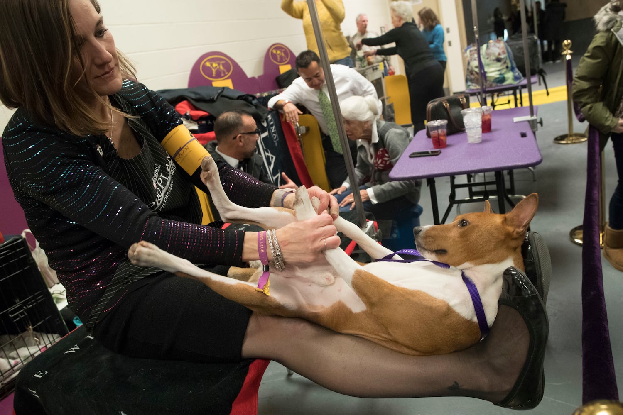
What's the camera depth reading for the brown leather handbag (meters)?
Answer: ~2.85 metres
Estimate depth: the black shoe near (538, 342). Give it in meters.
Answer: ~1.07 metres
Checking: how far is the green patterned tie from my camera right now (meters)?
Answer: ~3.20 metres
How far are the black shoe near (538, 342) and the purple dog harness near (463, 275) from each other (meters)?
Answer: ~0.25 metres
What's nearer the camera in this picture, the spot at (156, 73) or the purple dog harness?
Answer: the purple dog harness
